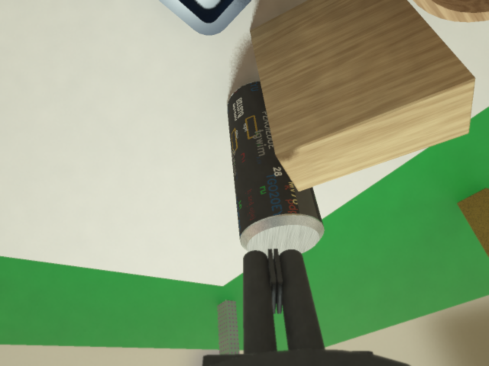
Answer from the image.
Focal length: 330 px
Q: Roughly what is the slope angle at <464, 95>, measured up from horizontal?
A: 0 deg
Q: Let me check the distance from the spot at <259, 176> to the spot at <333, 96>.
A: 0.067 m
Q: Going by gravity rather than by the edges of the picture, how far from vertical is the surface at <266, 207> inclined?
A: 0 deg
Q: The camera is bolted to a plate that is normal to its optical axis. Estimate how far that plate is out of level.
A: 53 deg
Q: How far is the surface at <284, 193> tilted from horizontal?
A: 90 deg
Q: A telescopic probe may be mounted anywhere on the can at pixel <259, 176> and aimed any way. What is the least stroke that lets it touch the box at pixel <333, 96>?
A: 0.009 m
